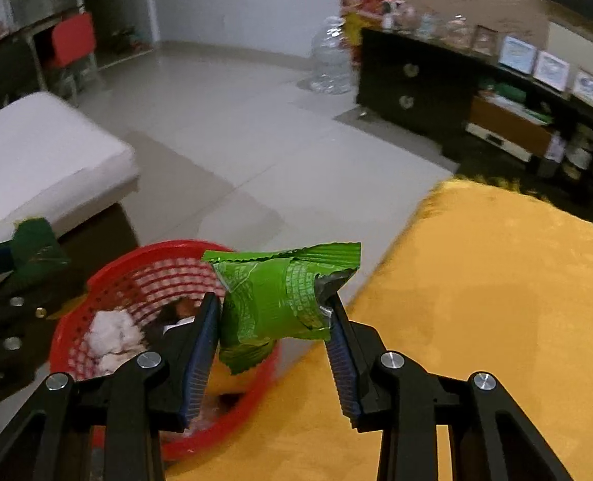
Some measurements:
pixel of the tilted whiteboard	no tilted whiteboard in view
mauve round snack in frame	no
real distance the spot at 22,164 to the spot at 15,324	48.6 cm
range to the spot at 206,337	9.2 cm
